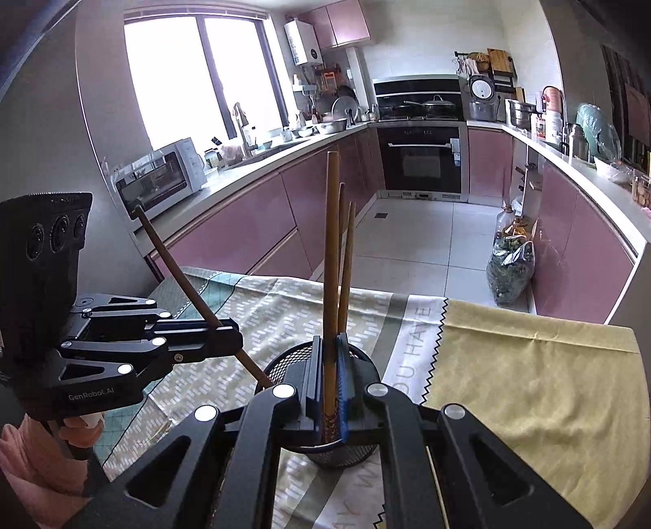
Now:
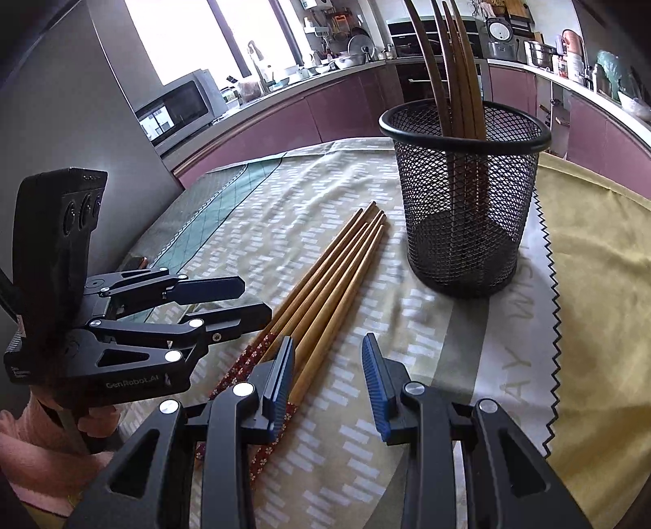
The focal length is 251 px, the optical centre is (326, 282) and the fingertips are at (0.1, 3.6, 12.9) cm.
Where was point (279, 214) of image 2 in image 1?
[223, 361]
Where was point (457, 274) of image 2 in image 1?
[315, 458]
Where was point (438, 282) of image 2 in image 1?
[309, 455]
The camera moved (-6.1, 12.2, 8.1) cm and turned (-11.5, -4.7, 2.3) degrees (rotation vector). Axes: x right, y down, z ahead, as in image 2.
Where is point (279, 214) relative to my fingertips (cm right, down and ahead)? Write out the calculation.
Match in image 1: (223, 361)
Lens distortion: too large to triangulate
Estimated depth: about 26.0 cm
Right of the camera: about -5.1 cm
Down from the camera: about -7.3 cm
Offset = (right, down, depth) - fingertips = (-5.1, -7.3, 26.0) - (0.1, 3.6, 12.9) = (-5.2, -10.9, 13.1) cm
Between the fingers? no
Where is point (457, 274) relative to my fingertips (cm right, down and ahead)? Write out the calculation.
Match in image 1: (315, 458)
Lens distortion: too large to triangulate
Estimated depth: about 12.7 cm
Right of the camera: about 7.3 cm
Down from the camera: about -0.4 cm
Offset = (right, down, depth) - fingertips = (7.3, -0.4, 12.7) - (0.1, 3.6, 12.9) = (7.2, -4.0, -0.2) cm
Between the fingers? no
